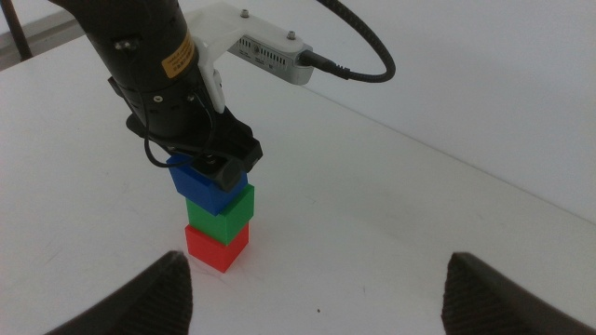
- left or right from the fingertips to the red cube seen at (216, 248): left
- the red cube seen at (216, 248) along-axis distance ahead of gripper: 302mm
